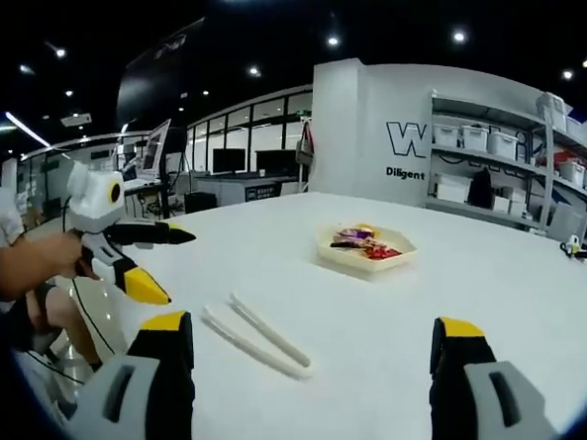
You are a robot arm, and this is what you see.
Question: the depth at the point at x=270, y=387 (centimetres)? Digits only.
Answer: 13.5

Question: the depth at the point at x=448, y=216 (centimetres)? Digits only.
Answer: 80.2

Question: the depth at the point at x=320, y=325 (centimetres)? Digits only.
Answer: 21.6

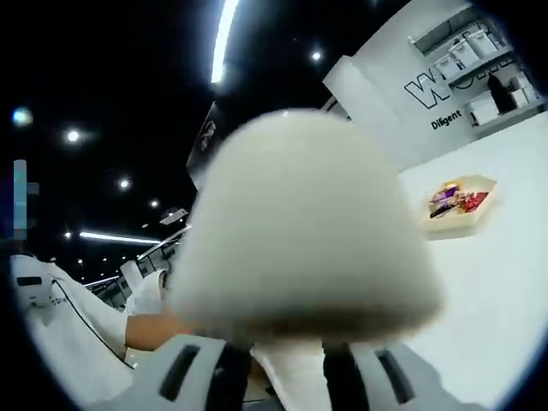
Question: the depth at the point at x=226, y=122 (centimetres)? Digits only.
Answer: 68.7

Question: the depth at the point at x=384, y=77 (centimetres)? Digits only.
Answer: 173.8

Question: the depth at the point at x=324, y=104 (centimetres)? Digits only.
Answer: 332.3

